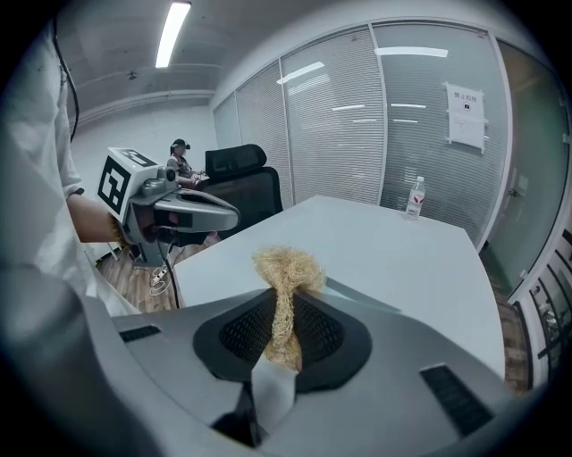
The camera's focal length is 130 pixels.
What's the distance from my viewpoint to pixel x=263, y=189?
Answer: 747 mm.
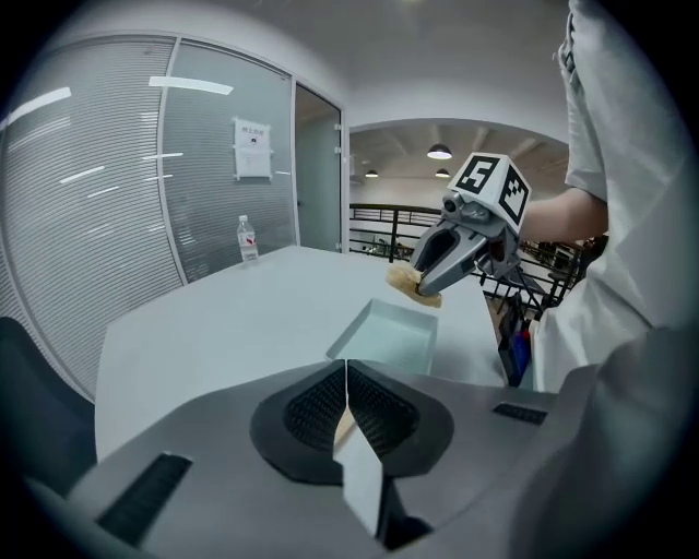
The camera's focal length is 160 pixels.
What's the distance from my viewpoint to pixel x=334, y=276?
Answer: 555 mm.
